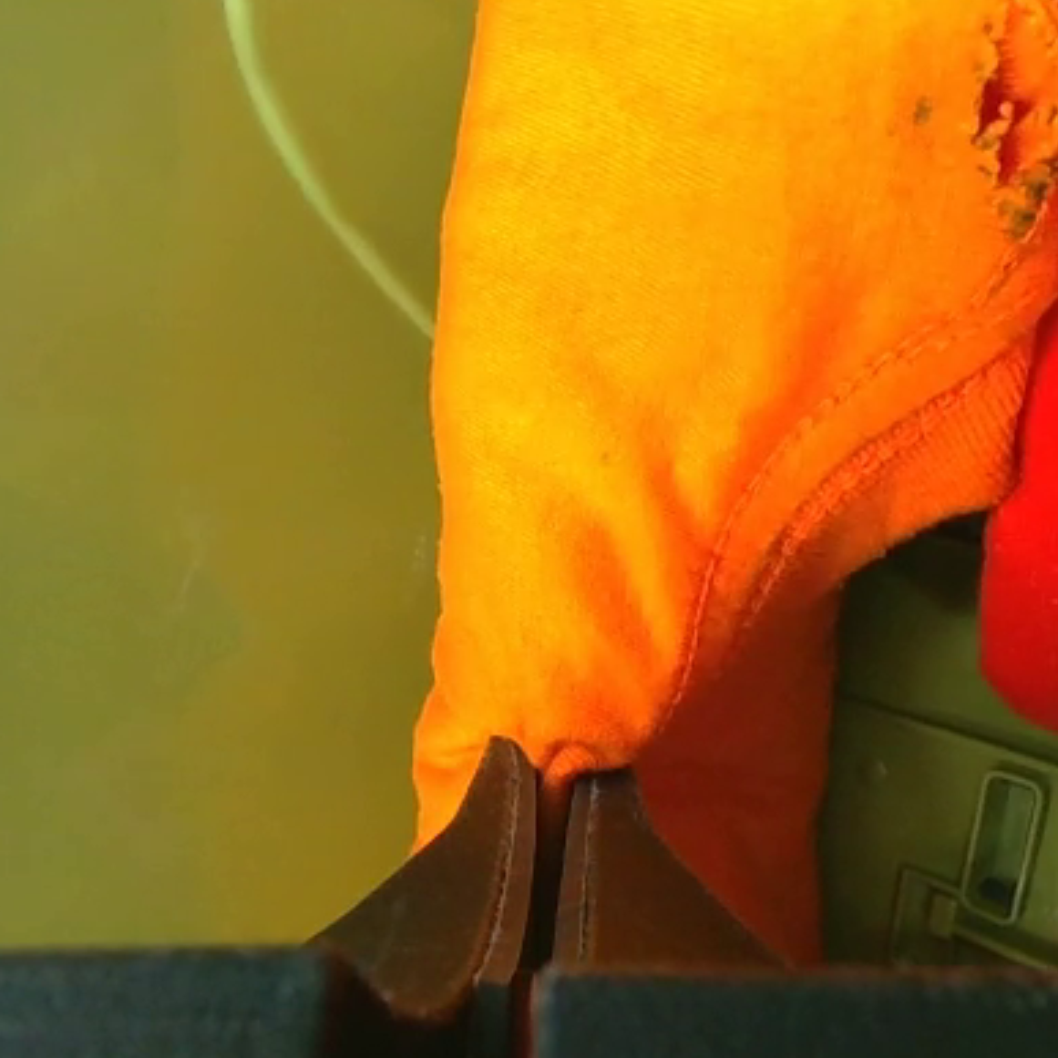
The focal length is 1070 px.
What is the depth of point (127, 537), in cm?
14.6
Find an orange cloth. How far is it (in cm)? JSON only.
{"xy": [753, 261], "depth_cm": 11.0}
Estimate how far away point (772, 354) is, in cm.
11.2
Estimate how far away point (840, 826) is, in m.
0.200
